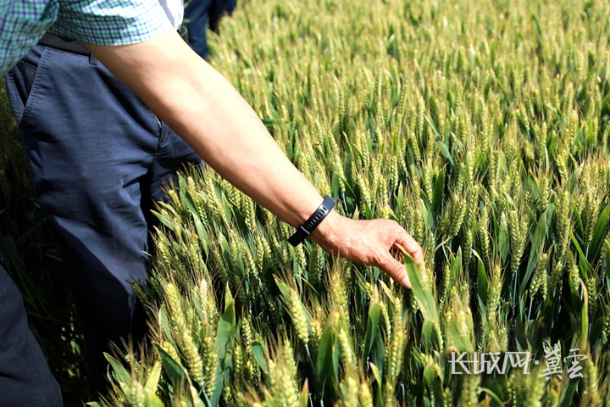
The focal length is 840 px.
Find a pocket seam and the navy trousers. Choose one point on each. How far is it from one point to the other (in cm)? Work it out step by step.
Pocket seam: at (33, 90), depth: about 160.9 cm
Navy trousers: at (94, 183), depth: about 168.3 cm
Offset across the image: about 20.3 cm
Depth offset = 168.3 - 160.9 = 7.4 cm
Distance = sqrt(offset across the image^2 + depth offset^2) = sqrt(20.3^2 + 7.4^2) = 21.6 cm
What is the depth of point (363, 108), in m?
2.270
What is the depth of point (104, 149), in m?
1.682
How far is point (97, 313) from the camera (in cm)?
182.5
